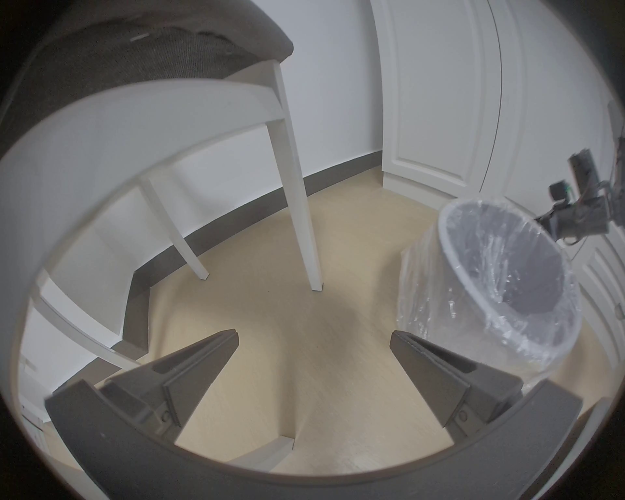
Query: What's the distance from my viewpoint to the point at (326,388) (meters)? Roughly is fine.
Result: approx. 0.25 meters
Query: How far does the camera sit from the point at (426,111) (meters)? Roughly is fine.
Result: approx. 0.37 meters
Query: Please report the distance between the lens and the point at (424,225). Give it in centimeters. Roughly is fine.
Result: approx. 51 centimeters
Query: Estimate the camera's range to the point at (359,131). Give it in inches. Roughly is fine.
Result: approx. 28 inches
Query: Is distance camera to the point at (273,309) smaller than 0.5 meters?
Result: yes
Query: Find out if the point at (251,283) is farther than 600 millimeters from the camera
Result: no
